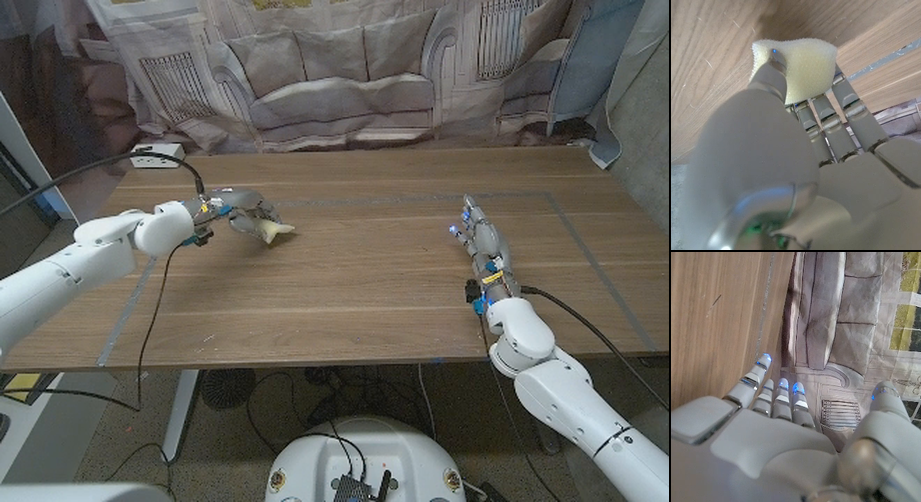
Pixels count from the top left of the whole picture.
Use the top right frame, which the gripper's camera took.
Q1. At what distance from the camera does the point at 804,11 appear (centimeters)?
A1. 14.2cm

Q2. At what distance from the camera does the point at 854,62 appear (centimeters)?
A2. 21.9cm

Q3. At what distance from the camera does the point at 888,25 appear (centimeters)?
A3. 16.3cm

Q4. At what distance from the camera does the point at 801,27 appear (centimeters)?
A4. 15.8cm

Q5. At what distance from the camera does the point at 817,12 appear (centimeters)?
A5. 14.4cm

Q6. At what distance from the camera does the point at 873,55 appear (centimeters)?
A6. 20.8cm

